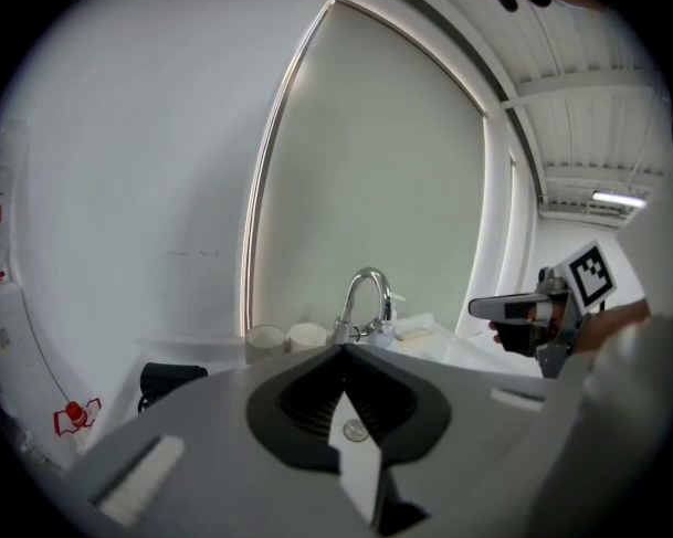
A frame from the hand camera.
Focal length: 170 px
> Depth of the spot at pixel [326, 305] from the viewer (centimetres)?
It's 57.5 cm away.
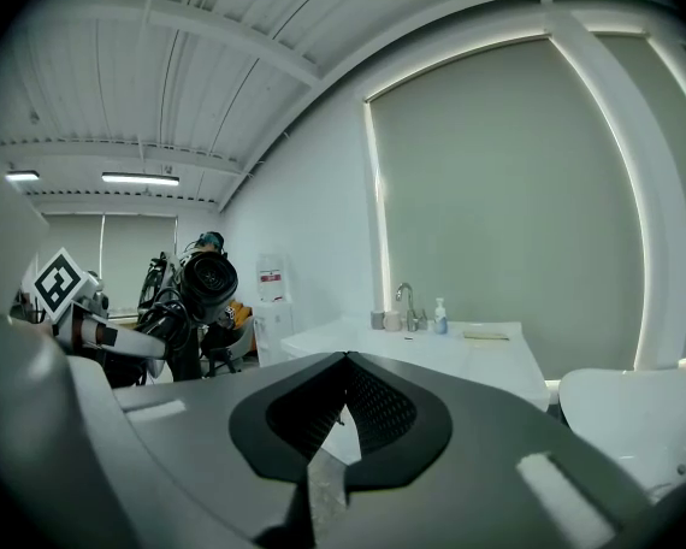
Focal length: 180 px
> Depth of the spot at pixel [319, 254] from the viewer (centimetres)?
It's 138.1 cm away.
